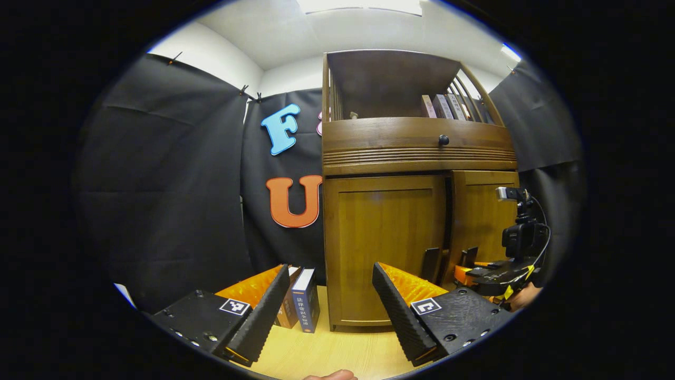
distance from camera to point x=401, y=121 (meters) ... 0.33
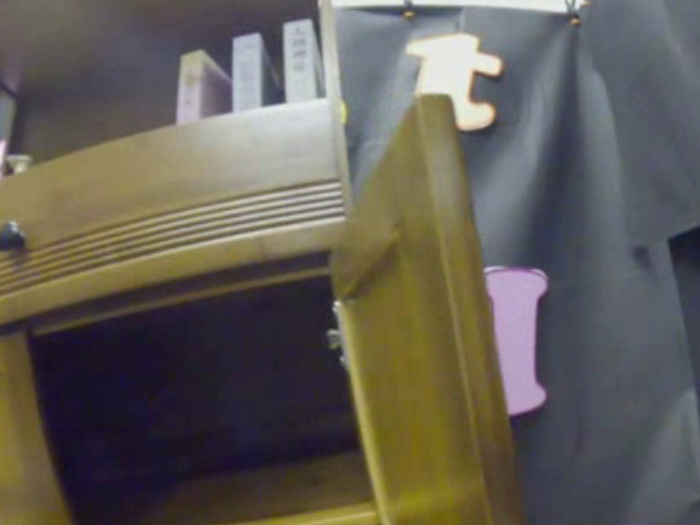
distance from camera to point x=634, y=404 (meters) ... 0.16
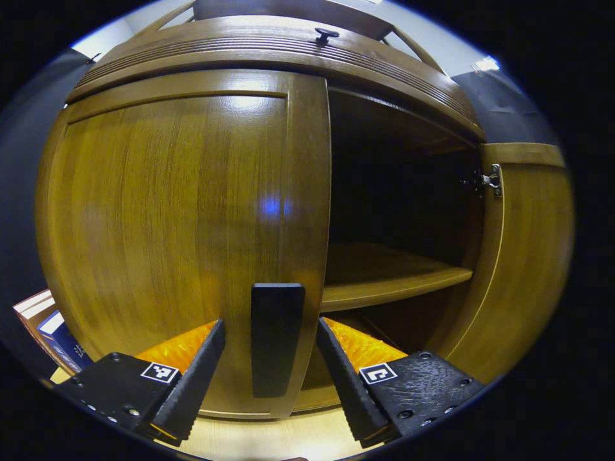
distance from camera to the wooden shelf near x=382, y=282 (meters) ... 0.20
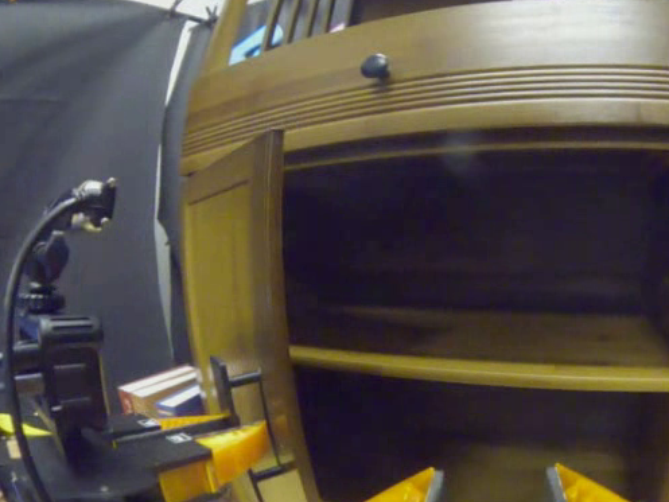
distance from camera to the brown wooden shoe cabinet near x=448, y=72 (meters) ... 0.06
